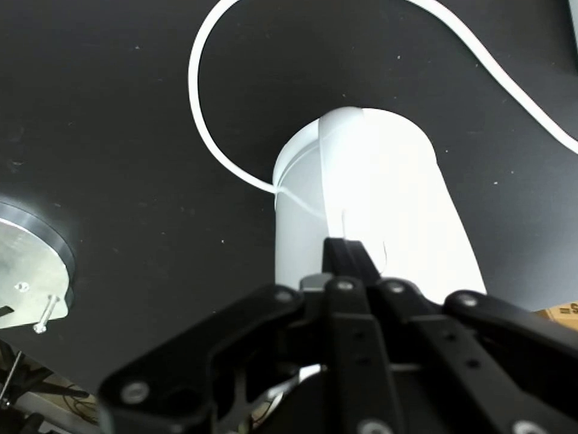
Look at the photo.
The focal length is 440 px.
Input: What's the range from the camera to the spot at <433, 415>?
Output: approx. 8.5 cm
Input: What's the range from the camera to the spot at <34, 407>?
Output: approx. 193.1 cm
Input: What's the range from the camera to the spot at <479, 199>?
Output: approx. 40.3 cm
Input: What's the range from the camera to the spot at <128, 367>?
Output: approx. 9.0 cm
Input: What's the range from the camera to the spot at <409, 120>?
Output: approx. 34.8 cm
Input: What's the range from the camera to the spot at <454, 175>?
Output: approx. 38.4 cm
